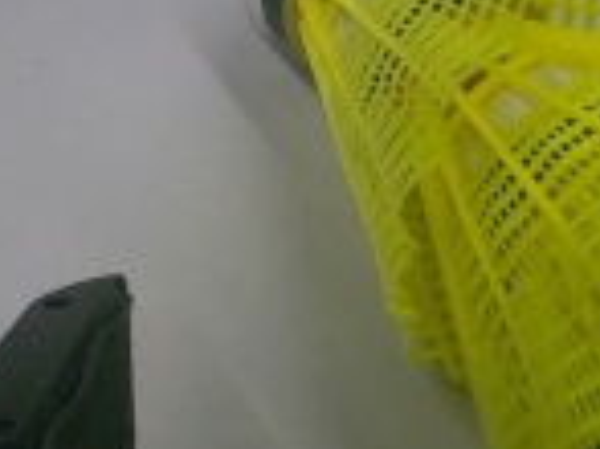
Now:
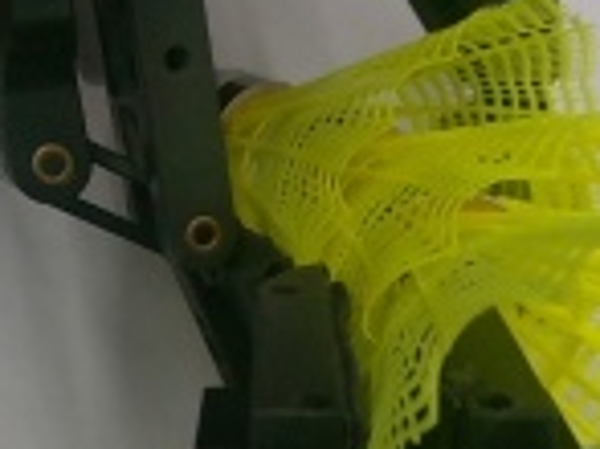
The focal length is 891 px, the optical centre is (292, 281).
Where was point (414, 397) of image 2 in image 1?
moved
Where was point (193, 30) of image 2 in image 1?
moved
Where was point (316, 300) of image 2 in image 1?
moved
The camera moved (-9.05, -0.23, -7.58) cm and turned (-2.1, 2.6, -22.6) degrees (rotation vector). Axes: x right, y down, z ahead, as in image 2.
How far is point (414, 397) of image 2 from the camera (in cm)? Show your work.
Same point in image 1: it moved, so can't triangulate
Estimated depth ≈ 8.0 cm
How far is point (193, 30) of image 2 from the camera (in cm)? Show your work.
Same point in image 1: it moved, so can't triangulate
Estimated depth ≈ 11.5 cm
